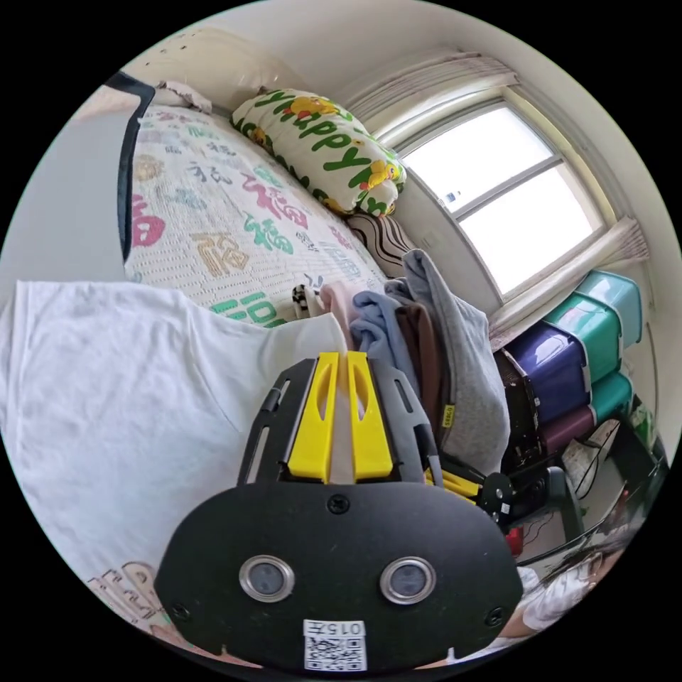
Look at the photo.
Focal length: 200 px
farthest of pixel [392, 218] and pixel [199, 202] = Pixel [392, 218]
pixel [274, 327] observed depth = 22.6 cm
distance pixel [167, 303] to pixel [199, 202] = 21.6 cm
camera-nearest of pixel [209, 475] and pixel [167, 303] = Pixel [209, 475]
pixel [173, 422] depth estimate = 9.6 cm
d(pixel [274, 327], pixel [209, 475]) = 16.9 cm
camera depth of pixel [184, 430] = 9.9 cm
